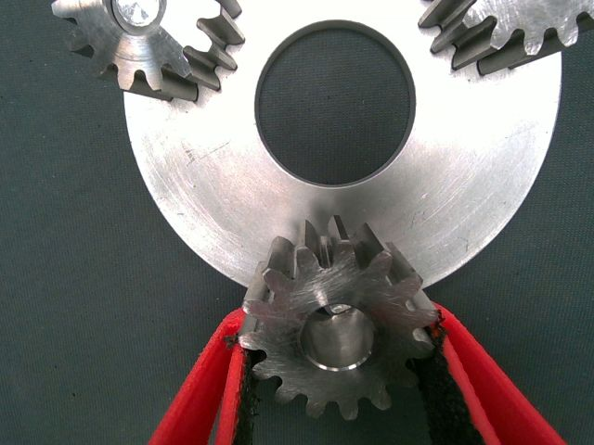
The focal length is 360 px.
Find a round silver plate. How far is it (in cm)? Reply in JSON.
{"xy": [462, 171], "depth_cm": 11.6}
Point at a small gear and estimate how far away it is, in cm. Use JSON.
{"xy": [322, 349], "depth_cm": 7.8}
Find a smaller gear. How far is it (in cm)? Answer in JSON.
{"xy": [499, 34], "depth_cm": 8.1}
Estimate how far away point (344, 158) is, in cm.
12.3
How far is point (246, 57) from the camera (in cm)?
11.2
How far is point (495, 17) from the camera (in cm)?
8.0
